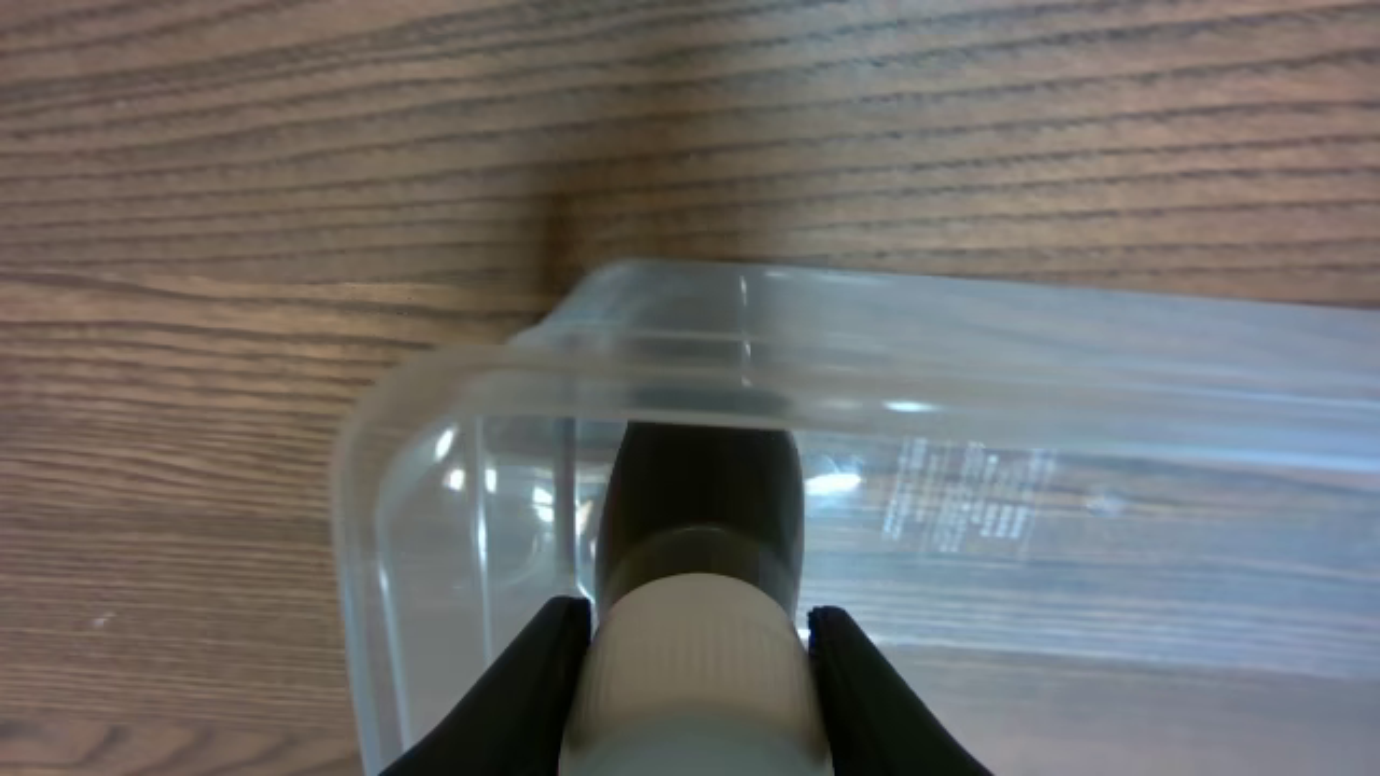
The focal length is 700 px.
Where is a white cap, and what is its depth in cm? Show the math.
Position in the image: (697, 649)
Edges: (585, 663), (807, 669)
Size in pixels = sqrt((807 - 585)^2 + (669 - 663)^2) = 222 px
Physical size: about 2.5 cm
Depth = focal length * physical size / size in pixels = 700 * 2.5 / 222 = 7.9 cm
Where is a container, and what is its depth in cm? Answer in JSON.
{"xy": [1089, 453], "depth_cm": 18.9}
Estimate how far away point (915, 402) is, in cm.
18.1
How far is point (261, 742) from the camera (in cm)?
24.4
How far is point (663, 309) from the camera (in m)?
0.172
